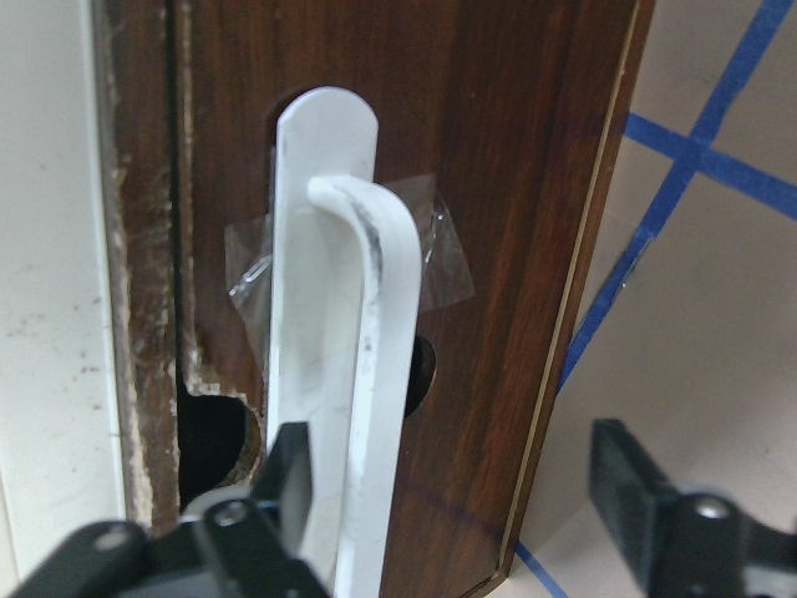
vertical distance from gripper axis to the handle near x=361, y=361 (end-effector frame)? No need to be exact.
0.03 m up.

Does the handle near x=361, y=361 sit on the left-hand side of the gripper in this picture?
Yes.

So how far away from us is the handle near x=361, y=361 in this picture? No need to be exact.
About 0.14 m.

